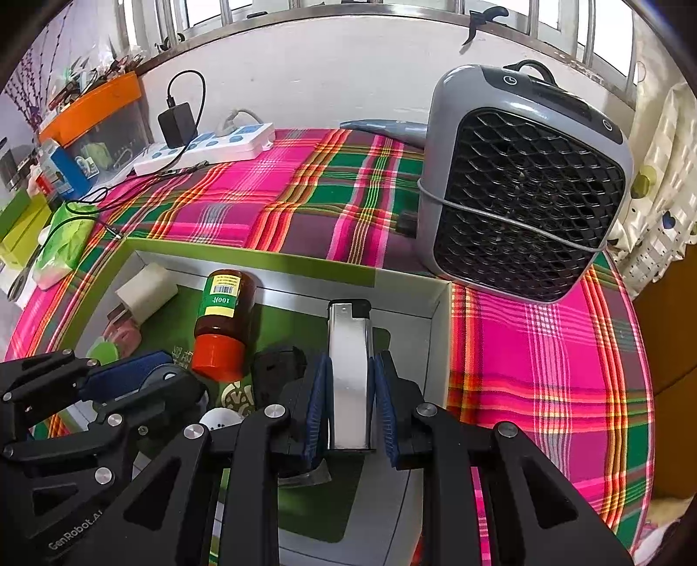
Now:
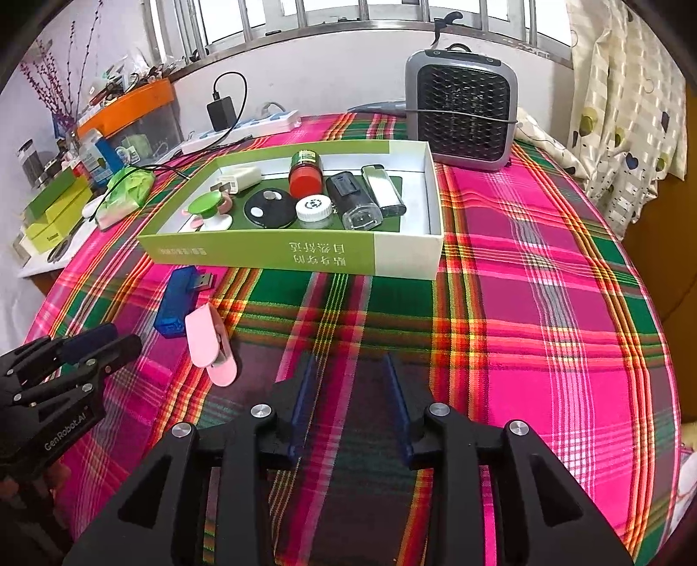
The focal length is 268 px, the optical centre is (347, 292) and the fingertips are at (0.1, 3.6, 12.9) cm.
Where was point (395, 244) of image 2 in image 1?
out of view
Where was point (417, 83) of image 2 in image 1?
[456, 143]
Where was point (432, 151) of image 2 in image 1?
[454, 274]
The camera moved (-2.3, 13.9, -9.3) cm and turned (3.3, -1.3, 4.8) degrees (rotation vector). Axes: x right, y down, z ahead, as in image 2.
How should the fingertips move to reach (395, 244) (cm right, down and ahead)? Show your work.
Same point in image 1: out of view, so can't triangulate
Estimated depth: about 14.0 cm
Right of the camera = (x - centre x) * depth / focal length = (395 - 347) * 14.0 / 268 = 2.5 cm
Down from the camera = (y - centre y) * depth / focal length = (244 - 292) * 14.0 / 268 = -2.5 cm
From the fingertips = (right, down, depth) - fingertips = (2.5, -2.5, 14.0) - (0.1, 3.6, 12.9) = (2.4, -6.1, 1.1) cm
Between the fingers? no
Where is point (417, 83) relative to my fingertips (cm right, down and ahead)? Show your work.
Same point in image 1: (456, 143)
Lens distortion: too large to triangulate
Estimated depth: about 19.4 cm
Right of the camera: about 6.8 cm
Down from the camera: about -20.1 cm
From the fingertips = (right, down, depth) - fingertips = (6.8, -20.1, 19.4) - (0.1, 3.6, 12.9) = (6.7, -23.7, 6.5) cm
Between the fingers? no
